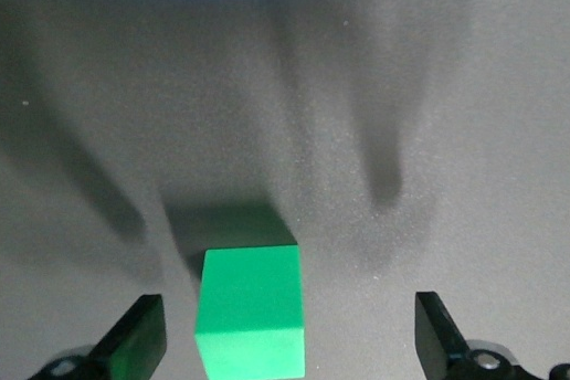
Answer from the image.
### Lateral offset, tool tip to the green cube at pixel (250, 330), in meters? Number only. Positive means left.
+0.011

